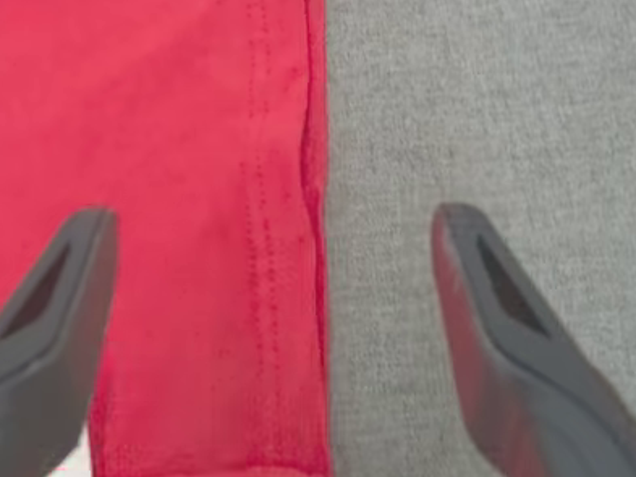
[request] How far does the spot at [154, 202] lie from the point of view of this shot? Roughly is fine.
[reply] ~217 mm
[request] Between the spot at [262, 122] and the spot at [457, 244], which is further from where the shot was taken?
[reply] the spot at [262, 122]
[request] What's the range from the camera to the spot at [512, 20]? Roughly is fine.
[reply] ~233 mm
